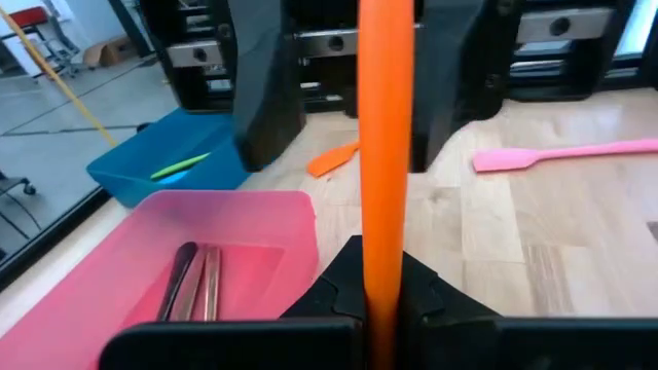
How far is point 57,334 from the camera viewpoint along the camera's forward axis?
27.3 cm

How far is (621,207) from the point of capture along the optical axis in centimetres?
28.7

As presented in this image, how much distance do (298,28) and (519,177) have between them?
300 mm

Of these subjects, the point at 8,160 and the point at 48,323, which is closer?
the point at 48,323

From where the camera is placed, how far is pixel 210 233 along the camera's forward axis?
36.9cm

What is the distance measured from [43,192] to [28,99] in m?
3.300

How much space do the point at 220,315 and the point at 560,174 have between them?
1.166ft

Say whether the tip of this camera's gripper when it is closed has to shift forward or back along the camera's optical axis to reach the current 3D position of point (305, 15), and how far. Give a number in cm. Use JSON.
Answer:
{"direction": "forward", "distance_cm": 2.5}

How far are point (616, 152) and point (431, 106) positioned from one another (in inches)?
14.78

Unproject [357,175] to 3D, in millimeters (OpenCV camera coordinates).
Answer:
(31, -17, 411)

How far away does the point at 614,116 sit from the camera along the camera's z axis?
0.392 m

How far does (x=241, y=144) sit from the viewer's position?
0.079 meters

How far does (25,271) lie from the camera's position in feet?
1.303

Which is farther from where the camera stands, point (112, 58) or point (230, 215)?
point (112, 58)

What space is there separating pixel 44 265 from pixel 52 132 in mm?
4431

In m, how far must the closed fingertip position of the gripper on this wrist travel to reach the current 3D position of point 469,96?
0.069

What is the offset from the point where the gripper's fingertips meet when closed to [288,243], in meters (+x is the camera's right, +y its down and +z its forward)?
(-0.053, 0.035, 0.221)

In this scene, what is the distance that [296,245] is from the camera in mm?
323

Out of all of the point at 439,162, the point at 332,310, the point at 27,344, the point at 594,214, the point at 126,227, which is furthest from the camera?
the point at 439,162

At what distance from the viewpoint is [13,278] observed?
388 mm

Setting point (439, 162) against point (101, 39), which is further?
point (101, 39)

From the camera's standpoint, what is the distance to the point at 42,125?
3.911 m

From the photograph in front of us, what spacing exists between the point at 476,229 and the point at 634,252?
113 mm

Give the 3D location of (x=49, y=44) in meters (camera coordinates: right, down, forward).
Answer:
(-3.789, -1.937, 4.425)

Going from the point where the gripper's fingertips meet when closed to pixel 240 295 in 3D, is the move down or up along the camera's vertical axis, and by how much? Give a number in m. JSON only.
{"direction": "down", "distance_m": 0.078}

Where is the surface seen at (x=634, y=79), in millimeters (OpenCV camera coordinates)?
(391, -141, 425)

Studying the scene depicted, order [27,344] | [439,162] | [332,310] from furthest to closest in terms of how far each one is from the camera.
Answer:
1. [439,162]
2. [27,344]
3. [332,310]
